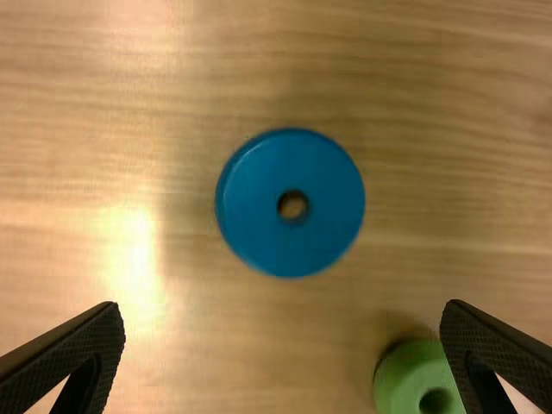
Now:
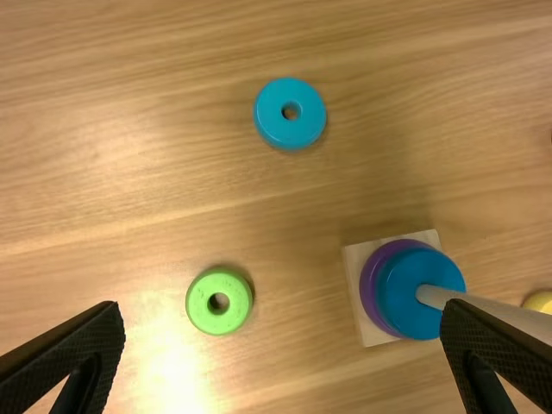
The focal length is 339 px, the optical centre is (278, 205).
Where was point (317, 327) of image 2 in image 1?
out of view
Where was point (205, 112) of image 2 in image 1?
[501, 82]
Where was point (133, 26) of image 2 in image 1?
out of view
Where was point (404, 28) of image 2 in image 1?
out of view
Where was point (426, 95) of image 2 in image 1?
out of view
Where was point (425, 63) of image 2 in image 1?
out of view
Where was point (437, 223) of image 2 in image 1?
out of view
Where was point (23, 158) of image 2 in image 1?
[180, 60]
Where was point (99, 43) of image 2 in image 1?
out of view
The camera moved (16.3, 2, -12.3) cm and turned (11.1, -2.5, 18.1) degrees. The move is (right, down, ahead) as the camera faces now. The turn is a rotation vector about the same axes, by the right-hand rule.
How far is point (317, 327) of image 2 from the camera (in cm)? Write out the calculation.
In image 1: out of view, so can't triangulate
Estimated depth ≈ 29.0 cm
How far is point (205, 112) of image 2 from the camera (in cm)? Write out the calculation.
In image 1: (501, 82)
Lens distortion: small
Corrected for the turn = (501, 82) rotated by (-11.1, 2.5, -18.1) degrees = (469, 88)
Disparity in x = 469 − 205 = 264 px
Pixels from centre = 469 − 278 = 191 px
Depth = (focal length × move right − pixels from centre × move ahead) ÷ disparity = (339 × 16.3 − 191 × (-12.3)) ÷ 264 = (5525.7 − (-2349.3)) ÷ 264 = 7875 ÷ 264 = 29.8 cm
